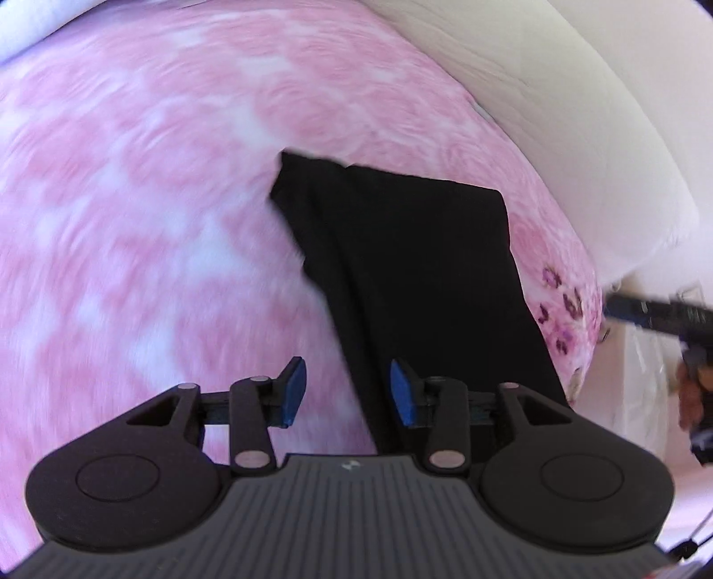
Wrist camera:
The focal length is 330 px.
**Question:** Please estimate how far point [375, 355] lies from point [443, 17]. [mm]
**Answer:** 556 mm

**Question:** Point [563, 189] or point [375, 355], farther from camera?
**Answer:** point [563, 189]

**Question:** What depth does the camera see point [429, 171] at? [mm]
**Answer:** 382 mm

